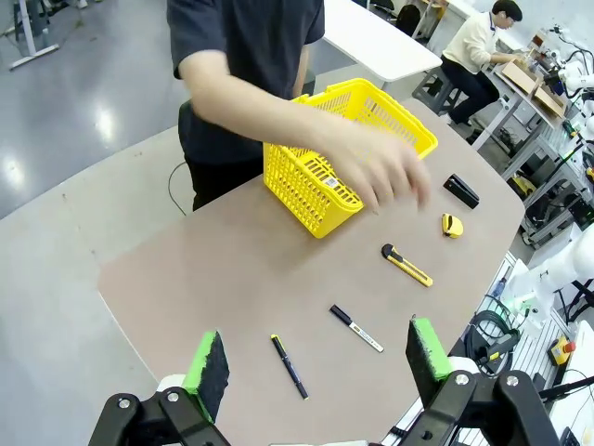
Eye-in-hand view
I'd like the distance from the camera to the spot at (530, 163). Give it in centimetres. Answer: Roughly 234.1 centimetres from the viewpoint.
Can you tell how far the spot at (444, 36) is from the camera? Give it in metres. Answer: 3.325 metres.
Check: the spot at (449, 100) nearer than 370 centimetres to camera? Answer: yes
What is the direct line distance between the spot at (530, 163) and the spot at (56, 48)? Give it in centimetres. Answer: Around 423.4 centimetres, point to point.
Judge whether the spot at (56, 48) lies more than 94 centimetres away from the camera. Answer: yes
